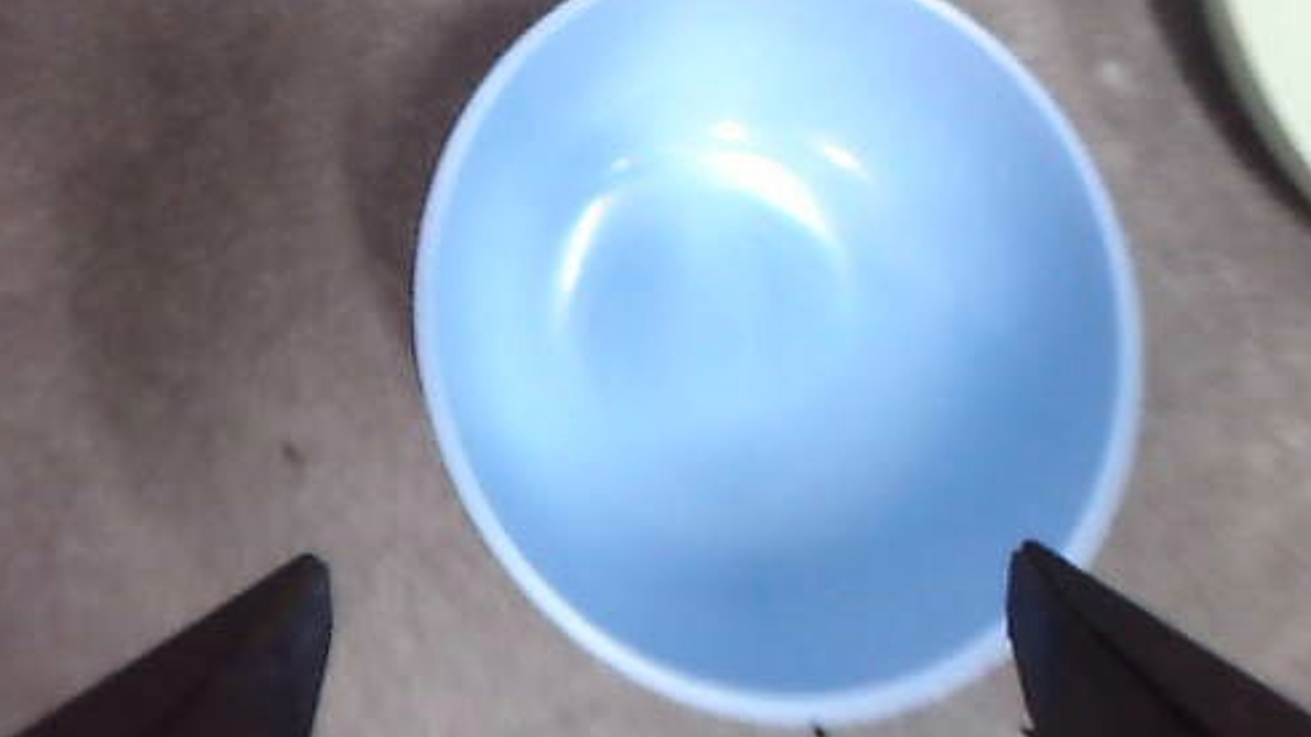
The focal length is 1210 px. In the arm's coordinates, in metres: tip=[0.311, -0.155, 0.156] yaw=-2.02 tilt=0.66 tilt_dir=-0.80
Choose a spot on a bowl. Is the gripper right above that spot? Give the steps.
Bowl: at (780, 329)
Spot straight below the gripper: (558, 592)
Offset right in the image ≈ 0.054 m
Offset up in the image ≈ 0.056 m
Image right, in the arm's axes = (cos(yaw), sin(yaw)) = (cos(-2.02), sin(-2.02)) = (-0.434, -0.901)
Image up, in the arm's axes = (-sin(yaw), cos(yaw)) = (0.901, -0.434)
Move = offset right × image right + offset up × image up = 0.054 × (-0.434, -0.901) + 0.056 × (0.901, -0.434) = (0.027, -0.073) m
Target = tip + move = (0.311, -0.155) + (0.027, -0.073) = (0.338, -0.228) m
Length of the move = √(0.027² + (-0.073)²) = 0.078 m
Lined up (within 0.02 m)? 0.078 ≥ 0.02, so no
